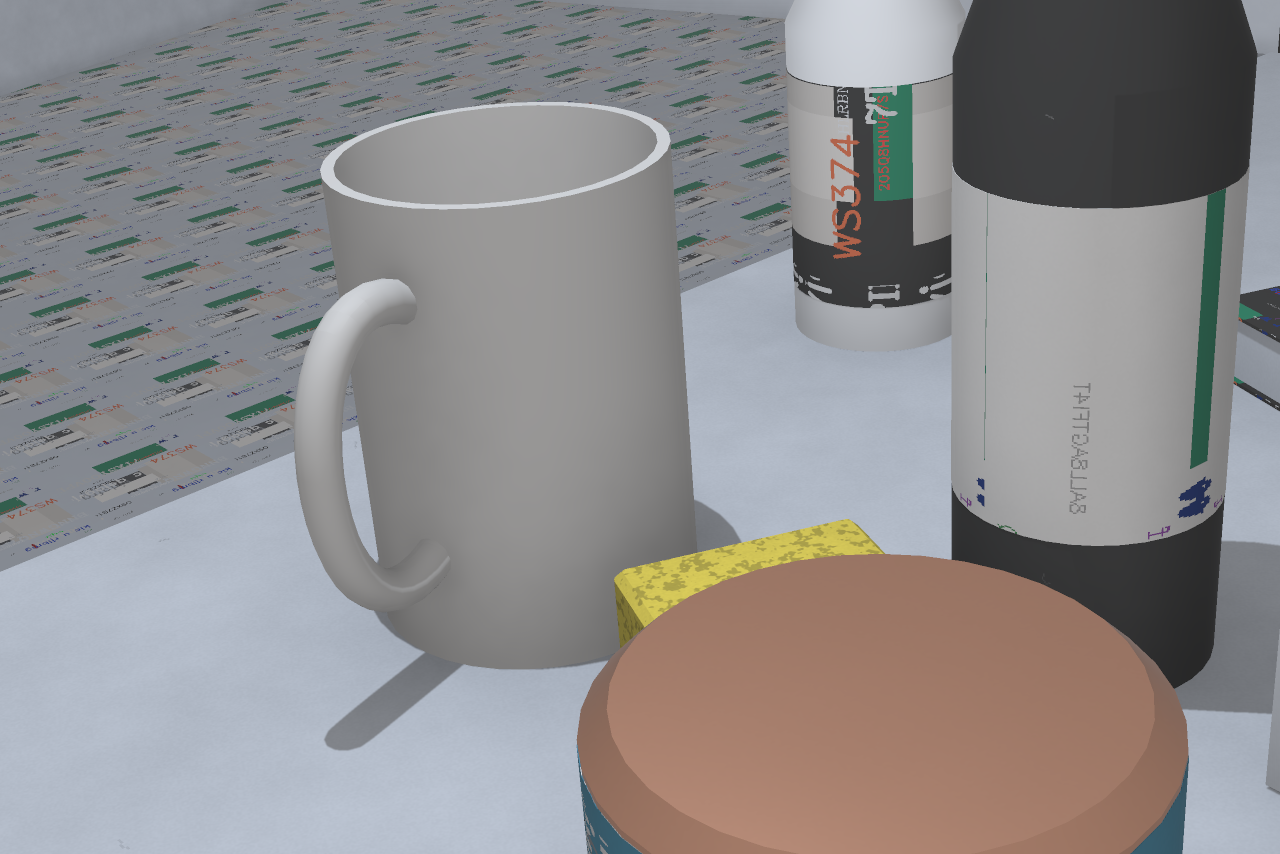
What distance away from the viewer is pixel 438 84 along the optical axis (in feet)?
12.28

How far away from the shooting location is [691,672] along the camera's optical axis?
0.23 metres

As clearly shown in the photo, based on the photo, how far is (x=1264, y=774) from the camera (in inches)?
15.08

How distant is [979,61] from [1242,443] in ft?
0.65

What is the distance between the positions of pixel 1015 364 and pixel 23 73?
389.7 cm

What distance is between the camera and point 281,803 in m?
0.40

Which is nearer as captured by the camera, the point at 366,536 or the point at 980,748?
the point at 980,748

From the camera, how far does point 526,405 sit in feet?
1.34

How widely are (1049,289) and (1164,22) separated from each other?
0.06 metres

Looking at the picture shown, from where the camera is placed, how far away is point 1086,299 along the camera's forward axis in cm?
36.9

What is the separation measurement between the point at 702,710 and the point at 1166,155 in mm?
183

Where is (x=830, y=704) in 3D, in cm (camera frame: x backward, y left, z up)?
(-22.4, -2.3, -3.4)

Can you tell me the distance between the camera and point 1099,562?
1.294 feet

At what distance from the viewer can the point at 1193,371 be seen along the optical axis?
0.38 metres

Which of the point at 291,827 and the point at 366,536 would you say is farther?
the point at 366,536

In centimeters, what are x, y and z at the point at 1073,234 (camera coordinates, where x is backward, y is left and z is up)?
(-36.4, -8.5, 3.8)

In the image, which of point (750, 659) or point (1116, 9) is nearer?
point (750, 659)
